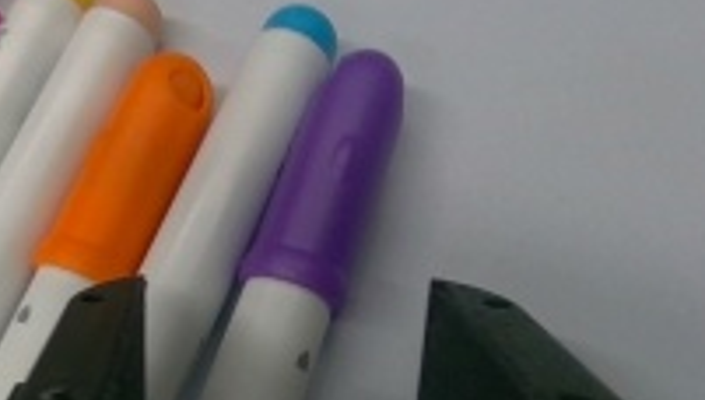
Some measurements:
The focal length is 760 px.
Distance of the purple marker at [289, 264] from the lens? Roughly 115 mm
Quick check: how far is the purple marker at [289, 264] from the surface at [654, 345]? Roughly 57 mm
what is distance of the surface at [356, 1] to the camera Roughly 159 mm
